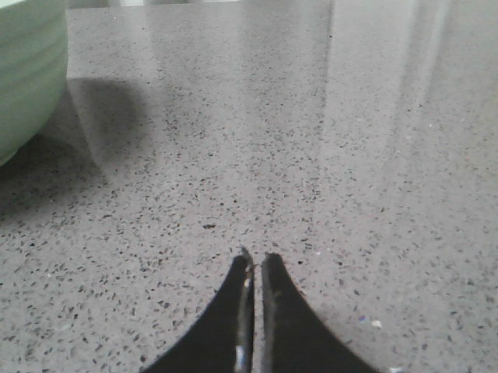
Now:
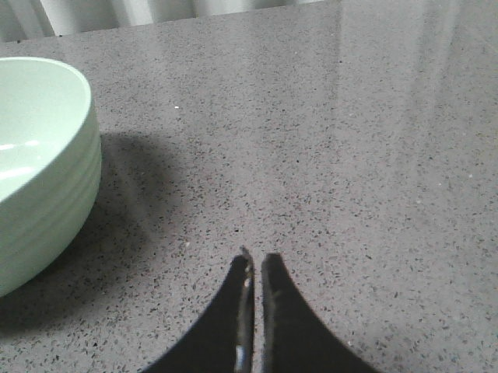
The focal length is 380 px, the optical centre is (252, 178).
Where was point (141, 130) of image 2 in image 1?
[118, 76]
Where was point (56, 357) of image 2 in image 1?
out of view
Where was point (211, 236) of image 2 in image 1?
[182, 159]
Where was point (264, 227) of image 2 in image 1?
[242, 153]
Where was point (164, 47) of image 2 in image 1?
[153, 21]
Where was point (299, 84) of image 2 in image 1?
[287, 50]
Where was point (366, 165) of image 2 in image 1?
[354, 109]
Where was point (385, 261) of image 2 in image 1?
[372, 182]
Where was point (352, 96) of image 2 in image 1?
[341, 60]
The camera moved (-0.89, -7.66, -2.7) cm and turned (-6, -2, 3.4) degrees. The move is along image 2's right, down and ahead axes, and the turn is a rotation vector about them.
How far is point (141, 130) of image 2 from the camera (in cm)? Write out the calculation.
Same point in image 1: (118, 76)
Lens distortion: small
Without the rotation = (118, 76) rotated by (6, 2, -3.4) degrees = (121, 42)
Parallax in y = 42 - 130 = -88 px
Pixels from centre = 42 - 178 = -136 px
Depth = (focal length * move down - pixels from centre * move ahead) / parallax = (380 * (-7.66) - (-136) * (-2.7)) / (-88) = (-2910.8 - 367.2) / (-88) = -3278 / (-88) = 37.2 cm
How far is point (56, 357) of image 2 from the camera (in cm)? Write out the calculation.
Same point in image 1: out of view, so can't triangulate
Depth: about 21.5 cm
